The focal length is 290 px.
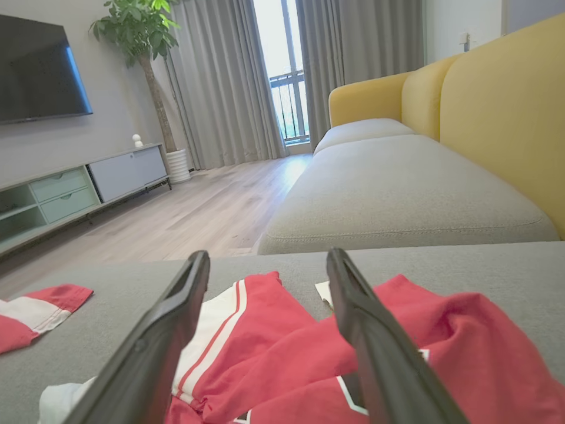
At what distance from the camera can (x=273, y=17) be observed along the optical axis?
11.411 feet

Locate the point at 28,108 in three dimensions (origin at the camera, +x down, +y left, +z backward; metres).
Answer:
(-0.769, 1.871, -2.037)

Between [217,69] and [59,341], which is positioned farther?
[217,69]

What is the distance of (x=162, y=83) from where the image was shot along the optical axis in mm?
3641

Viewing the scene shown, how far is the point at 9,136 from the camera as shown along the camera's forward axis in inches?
77.05

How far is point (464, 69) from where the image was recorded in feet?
3.645

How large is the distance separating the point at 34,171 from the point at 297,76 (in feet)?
9.455

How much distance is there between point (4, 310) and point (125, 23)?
3306mm

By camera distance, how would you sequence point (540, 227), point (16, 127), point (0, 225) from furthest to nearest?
1. point (16, 127)
2. point (0, 225)
3. point (540, 227)

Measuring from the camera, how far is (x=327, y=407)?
14.7 centimetres

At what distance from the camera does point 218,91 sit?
3741mm

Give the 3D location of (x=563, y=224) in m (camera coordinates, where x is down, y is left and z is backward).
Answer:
(0.022, -0.496, -0.523)

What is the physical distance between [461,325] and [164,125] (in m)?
3.571

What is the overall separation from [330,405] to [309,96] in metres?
3.683

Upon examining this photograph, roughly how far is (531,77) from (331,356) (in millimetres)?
774

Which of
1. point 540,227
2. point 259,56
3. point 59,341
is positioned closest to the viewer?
point 59,341

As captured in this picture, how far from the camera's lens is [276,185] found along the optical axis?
248.8 cm

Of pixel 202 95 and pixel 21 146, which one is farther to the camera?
pixel 202 95

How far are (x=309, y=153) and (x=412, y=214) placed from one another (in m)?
3.140

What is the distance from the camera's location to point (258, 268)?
16.19 inches

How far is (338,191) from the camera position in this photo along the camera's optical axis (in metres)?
0.744

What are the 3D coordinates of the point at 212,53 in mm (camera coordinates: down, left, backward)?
(-1921, 857, -3609)
